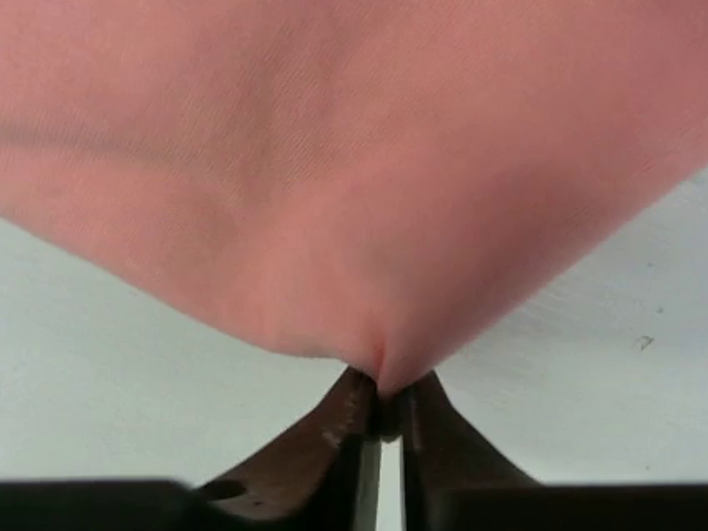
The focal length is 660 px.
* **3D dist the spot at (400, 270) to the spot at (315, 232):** 0.020 meters.
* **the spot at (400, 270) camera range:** 0.140 meters.
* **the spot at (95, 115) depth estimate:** 0.140 meters.
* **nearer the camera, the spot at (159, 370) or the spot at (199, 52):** The spot at (199, 52).
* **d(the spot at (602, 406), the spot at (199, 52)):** 0.125 meters.
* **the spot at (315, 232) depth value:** 0.143 meters.
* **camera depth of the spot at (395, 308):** 0.142 meters.
